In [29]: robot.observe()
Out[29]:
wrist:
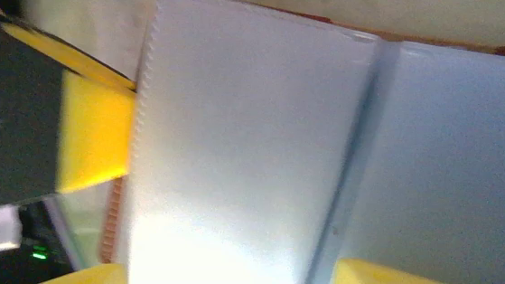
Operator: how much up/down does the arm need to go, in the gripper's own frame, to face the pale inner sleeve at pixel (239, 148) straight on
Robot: 3.0cm up
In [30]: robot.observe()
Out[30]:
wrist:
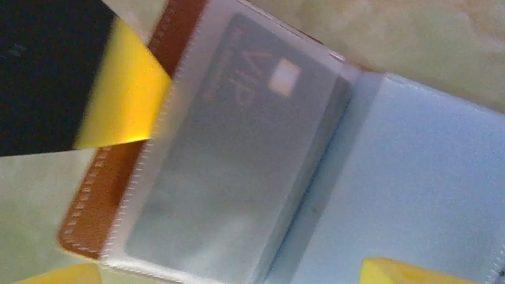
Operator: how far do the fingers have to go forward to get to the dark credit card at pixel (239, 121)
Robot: approximately 3.7cm
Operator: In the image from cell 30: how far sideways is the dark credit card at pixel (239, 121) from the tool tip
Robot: 0.3cm to the right
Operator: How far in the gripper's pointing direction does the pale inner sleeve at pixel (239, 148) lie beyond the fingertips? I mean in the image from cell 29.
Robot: approximately 1.7cm
